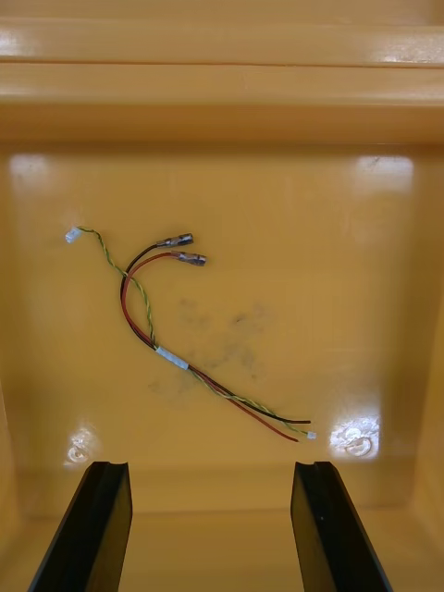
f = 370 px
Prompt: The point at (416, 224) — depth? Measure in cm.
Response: 22.9 cm

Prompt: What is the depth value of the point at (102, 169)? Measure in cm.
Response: 21.3 cm

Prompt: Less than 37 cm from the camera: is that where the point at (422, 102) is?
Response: yes

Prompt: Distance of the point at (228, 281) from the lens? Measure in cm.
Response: 23.3 cm

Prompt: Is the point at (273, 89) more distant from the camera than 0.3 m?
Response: no

